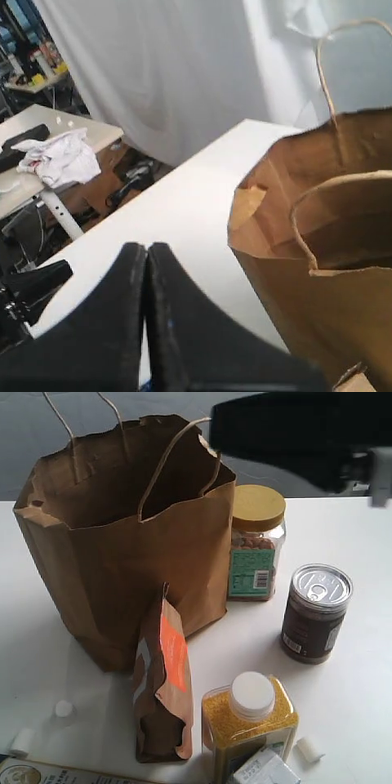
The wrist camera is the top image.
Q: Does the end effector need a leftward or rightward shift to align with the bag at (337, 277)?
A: right
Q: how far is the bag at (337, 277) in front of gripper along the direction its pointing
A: 4.2 in
